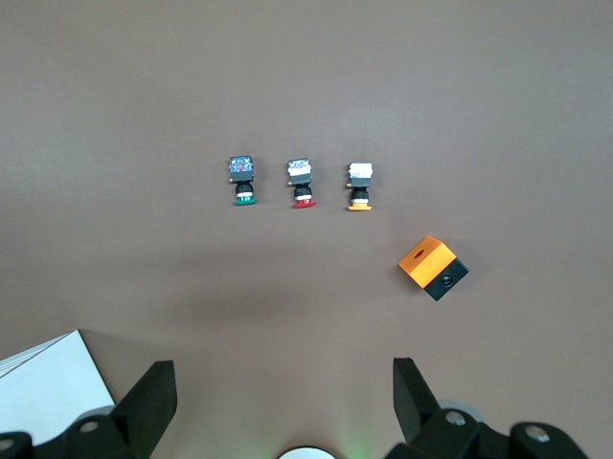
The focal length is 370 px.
distance from camera to the spot at pixel <275, 58>:
60.0 cm
deeper of the spot at pixel <364, 175> and the spot at pixel <158, 406>:
The spot at pixel <364, 175>
camera range to the spot at pixel <202, 333>:
66.7 cm
distance camera to the spot at pixel <485, 200>:
63.1 cm
the spot at pixel <20, 37> distance from lens:
59.6 cm
the spot at pixel <162, 408> distance from lens:
13.8 cm
spatial distance the spot at pixel <275, 58> to the spot at pixel <158, 406>:
58.0 cm
